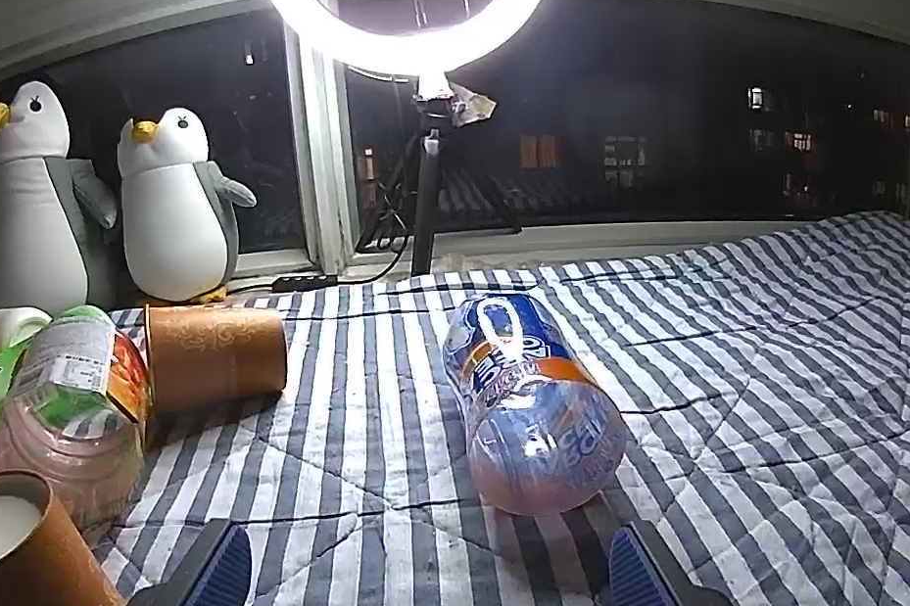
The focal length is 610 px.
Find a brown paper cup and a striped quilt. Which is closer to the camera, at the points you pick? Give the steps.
Brown paper cup: at (210, 354), depth ≈ 33.6 cm
Striped quilt: at (906, 451), depth ≈ 24.5 cm
Compare the depths: 24.5 < 33.6
Closer: striped quilt
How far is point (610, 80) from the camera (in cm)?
62.6
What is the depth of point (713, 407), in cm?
31.5
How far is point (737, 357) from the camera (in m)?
0.364
